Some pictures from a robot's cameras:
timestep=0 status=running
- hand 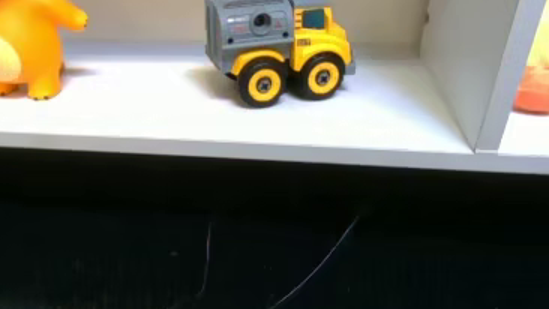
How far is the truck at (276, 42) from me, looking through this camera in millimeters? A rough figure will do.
326
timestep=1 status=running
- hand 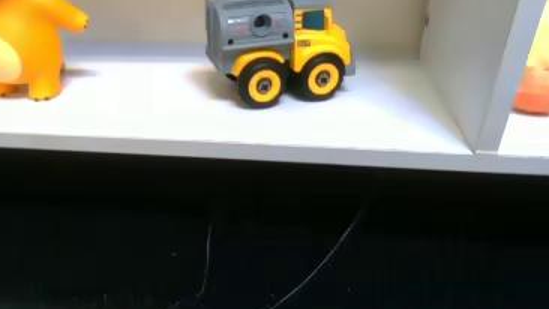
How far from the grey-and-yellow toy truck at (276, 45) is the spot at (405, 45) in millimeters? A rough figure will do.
177
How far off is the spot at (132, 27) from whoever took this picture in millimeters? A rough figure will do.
466
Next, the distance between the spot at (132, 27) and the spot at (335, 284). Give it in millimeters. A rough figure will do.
309
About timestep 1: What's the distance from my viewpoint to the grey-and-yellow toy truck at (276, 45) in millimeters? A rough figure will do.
327
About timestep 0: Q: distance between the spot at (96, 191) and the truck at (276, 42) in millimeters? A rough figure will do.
203
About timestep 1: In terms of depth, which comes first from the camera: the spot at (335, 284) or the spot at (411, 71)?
spot at (335, 284)
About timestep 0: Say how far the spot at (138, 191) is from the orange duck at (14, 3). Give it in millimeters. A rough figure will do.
173
